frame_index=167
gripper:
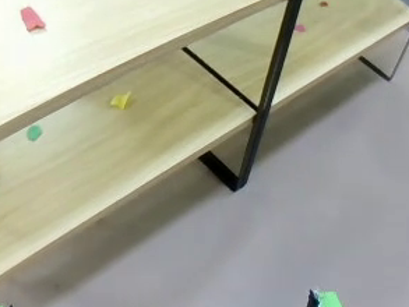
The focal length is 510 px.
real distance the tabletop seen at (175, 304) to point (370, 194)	34.8cm
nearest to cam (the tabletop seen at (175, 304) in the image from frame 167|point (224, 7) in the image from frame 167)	point (224, 7) in the image from frame 167
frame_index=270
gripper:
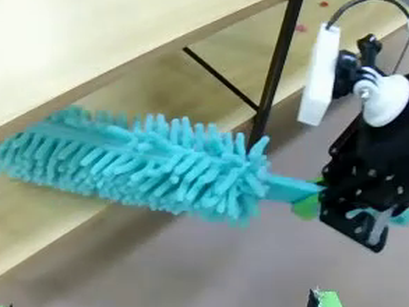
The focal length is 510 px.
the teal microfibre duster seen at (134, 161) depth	42.6cm
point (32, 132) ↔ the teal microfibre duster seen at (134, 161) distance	10.2cm
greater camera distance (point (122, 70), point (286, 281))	point (286, 281)
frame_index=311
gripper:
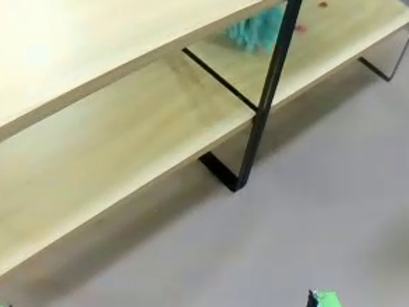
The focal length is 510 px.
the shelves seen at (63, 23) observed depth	38.6cm
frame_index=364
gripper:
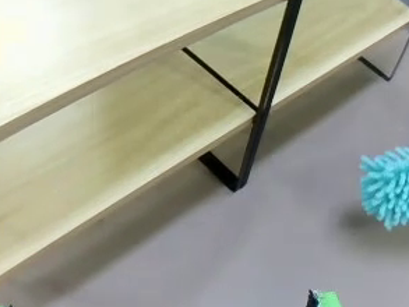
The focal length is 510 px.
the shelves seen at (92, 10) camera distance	39.7cm
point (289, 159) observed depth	77.0cm
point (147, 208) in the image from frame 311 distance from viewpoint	68.8cm
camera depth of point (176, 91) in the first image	60.4cm
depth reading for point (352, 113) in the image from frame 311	85.1cm
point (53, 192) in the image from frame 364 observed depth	49.8cm
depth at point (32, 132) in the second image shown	44.2cm
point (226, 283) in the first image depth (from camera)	63.3cm
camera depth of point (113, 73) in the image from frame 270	36.2cm
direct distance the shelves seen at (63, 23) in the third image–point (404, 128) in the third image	65.8cm
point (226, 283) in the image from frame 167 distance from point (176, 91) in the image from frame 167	25.1cm
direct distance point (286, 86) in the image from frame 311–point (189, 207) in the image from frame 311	21.2cm
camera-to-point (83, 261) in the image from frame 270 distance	62.5cm
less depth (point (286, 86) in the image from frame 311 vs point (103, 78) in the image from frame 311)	point (103, 78) in the image from frame 311
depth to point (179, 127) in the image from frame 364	57.0cm
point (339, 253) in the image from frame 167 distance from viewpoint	68.0cm
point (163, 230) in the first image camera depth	66.9cm
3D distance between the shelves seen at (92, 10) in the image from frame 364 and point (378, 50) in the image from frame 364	72.9cm
